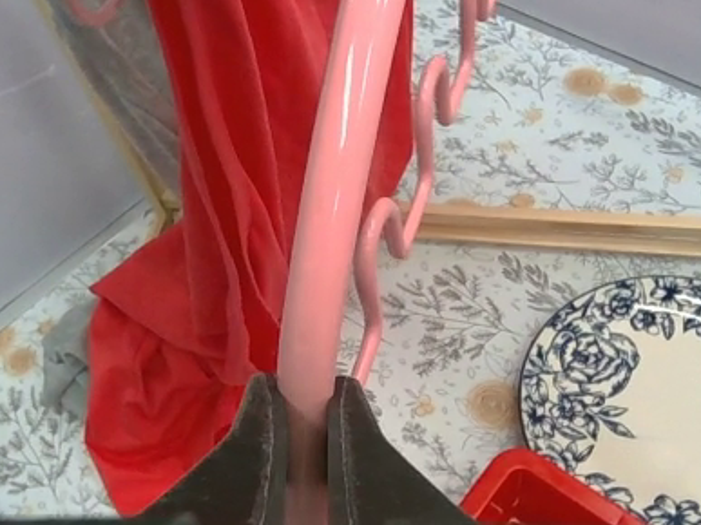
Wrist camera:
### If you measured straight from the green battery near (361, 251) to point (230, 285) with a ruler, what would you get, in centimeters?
green battery not visible

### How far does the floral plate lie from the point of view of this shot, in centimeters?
49.9 cm

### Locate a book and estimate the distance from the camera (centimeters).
not in view

